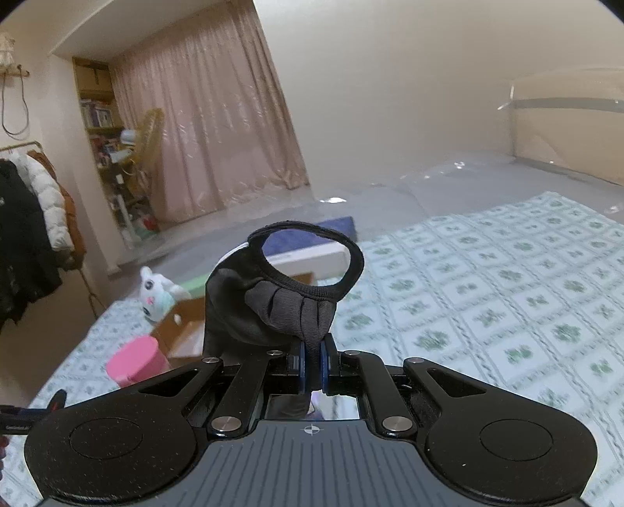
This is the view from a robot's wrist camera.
The spot at pixel (506, 190) has a depth from the camera of 0.85 meters.
The camera sees the spot at pixel (280, 72) at a depth of 1.19 meters.
Seen from the camera, the spot at pixel (380, 106) lies at a depth of 1.26 meters.
Of the spot at pixel (212, 216) and the spot at pixel (329, 39), the camera is farther from the spot at pixel (212, 216).
The spot at pixel (298, 213) lies at roughly 1.28 meters from the camera.
Taking depth into account, the spot at pixel (329, 39) and the spot at pixel (380, 106) are 0.44 meters apart.
